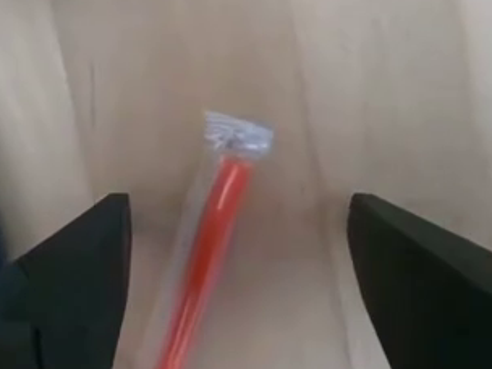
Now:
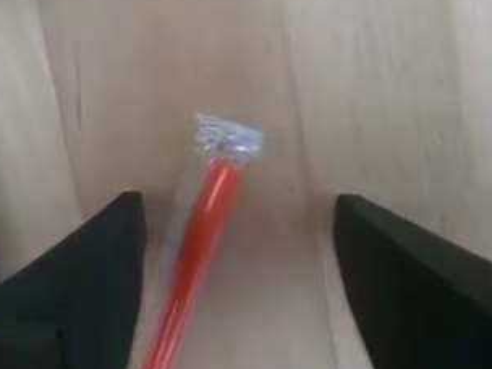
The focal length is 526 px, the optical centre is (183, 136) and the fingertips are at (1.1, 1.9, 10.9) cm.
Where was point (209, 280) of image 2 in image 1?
[221, 278]
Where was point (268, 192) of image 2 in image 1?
[284, 190]
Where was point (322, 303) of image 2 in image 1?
[335, 300]
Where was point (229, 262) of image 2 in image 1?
[241, 260]
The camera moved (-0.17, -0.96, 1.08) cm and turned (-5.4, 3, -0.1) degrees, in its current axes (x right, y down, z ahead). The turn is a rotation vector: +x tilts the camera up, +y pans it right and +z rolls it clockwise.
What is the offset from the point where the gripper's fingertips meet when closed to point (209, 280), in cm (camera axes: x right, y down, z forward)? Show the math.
Match in image 1: (221, 278)
Lens distortion: small
With the camera's turn undone = (221, 278) rotated by (5.4, -3, 0.1) degrees = (193, 226)
Parallax in y = 226 - 280 = -54 px
Pixels from centre = 226 - 136 = 90 px
Depth = (focal length * move down - pixels from centre * move ahead) / parallax = (526 * (-0.96) - 90 * 1.08) / (-54) = (-504.96 - 97.2) / (-54) = -602.16 / (-54) = 11.2 cm
Right of the camera = (x - centre x) * depth / focal length = (209 - 183) * 11.2 / 526 = 0.6 cm
Down from the camera = (y - centre y) * depth / focal length = (280 - 136) * 11.2 / 526 = 3.1 cm
From the fingertips = (right, down, depth) - fingertips = (0.6, 3.1, 11.2) - (1.1, 1.9, 10.9) = (-0.5, 1.2, 0.3) cm
Would the fingertips close on that exact spot? maybe
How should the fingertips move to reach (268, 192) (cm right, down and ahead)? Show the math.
Match in image 1: (284, 190)
Lens distortion: small
With the camera's turn undone = (284, 190) rotated by (5.4, -3, 0.1) degrees = (255, 140)
Parallax in y = 140 - 192 = -52 px
Pixels from centre = 140 - 136 = 4 px
Depth = (focal length * move down - pixels from centre * move ahead) / parallax = (526 * (-0.96) - 4 * 1.08) / (-52) = (-504.96 - 4.32) / (-52) = -509.28 / (-52) = 9.8 cm
Right of the camera = (x - centre x) * depth / focal length = (268 - 183) * 9.8 / 526 = 1.6 cm
Down from the camera = (y - centre y) * depth / focal length = (192 - 136) * 9.8 / 526 = 1.0 cm
From the fingertips = (right, down, depth) - fingertips = (1.6, 1.0, 9.8) - (1.1, 1.9, 10.9) = (0.5, -0.9, -1.1) cm
Would the fingertips close on that exact spot? maybe
